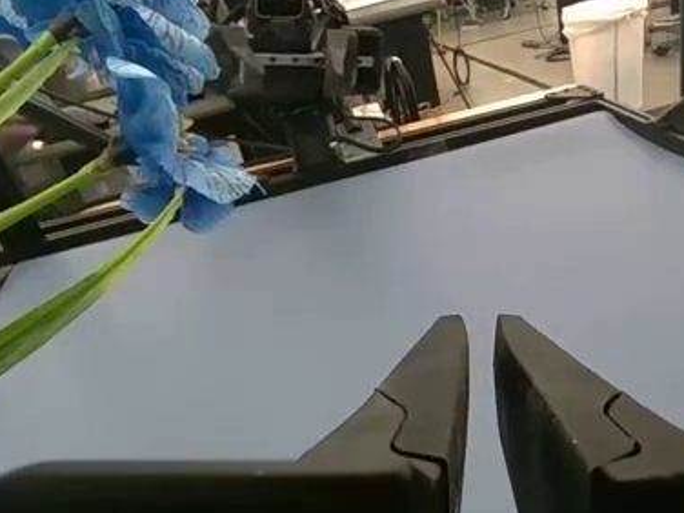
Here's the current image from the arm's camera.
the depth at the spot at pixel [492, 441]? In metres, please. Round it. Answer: 0.31 metres
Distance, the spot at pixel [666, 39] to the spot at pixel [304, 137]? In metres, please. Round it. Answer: 4.29 metres
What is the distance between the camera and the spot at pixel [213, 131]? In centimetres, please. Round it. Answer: 109 centimetres
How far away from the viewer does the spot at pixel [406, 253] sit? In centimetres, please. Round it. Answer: 52 centimetres
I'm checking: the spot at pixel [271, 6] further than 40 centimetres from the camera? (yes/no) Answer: yes
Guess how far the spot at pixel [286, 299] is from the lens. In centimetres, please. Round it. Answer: 51 centimetres
